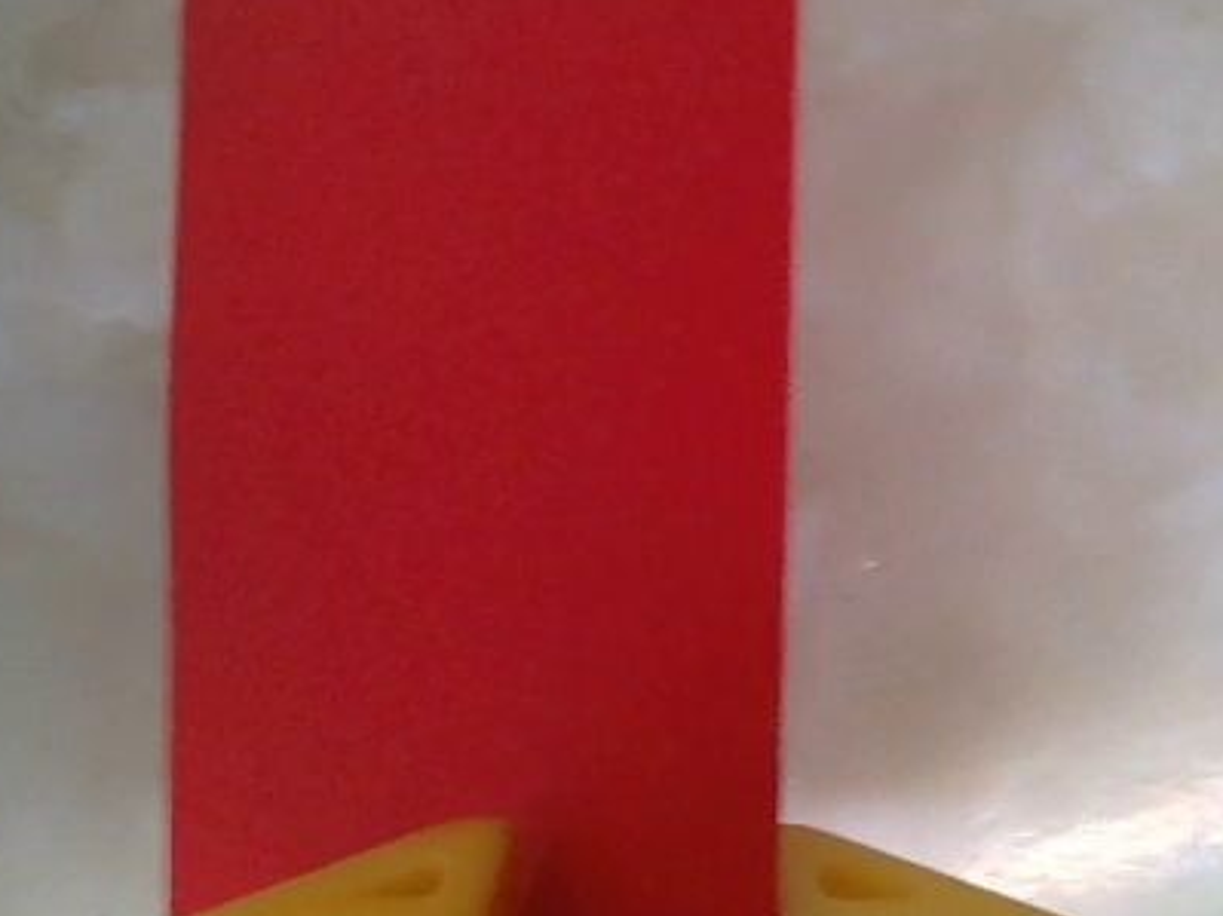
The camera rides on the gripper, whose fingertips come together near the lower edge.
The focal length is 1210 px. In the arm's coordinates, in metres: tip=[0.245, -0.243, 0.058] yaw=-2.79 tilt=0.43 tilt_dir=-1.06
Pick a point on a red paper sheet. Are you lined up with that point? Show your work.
Red paper sheet: at (488, 310)
Going straight down, the gripper lands at: (630, 882)
Error right in the image ~ -0.012 m
Error up in the image ~ 0.045 m
Image right, in the arm's axes = (cos(yaw), sin(yaw)) = (cos(-2.79), sin(-2.79)) = (-0.939, -0.344)
Image up, in the arm's axes = (-sin(yaw), cos(yaw)) = (0.344, -0.939)
Move = error right * image right + error up * image up = -0.012 * (-0.939, -0.344) + 0.045 * (0.344, -0.939) = (0.027, -0.038) m
Goal = tip + move = (0.245, -0.243) + (0.027, -0.038) = (0.272, -0.281) m
Length of the move = sqrt(0.027**2 + (-0.038)**2) = 0.047 m
Lined up (within 0.02 m)? 0.047 >= 0.02, so no
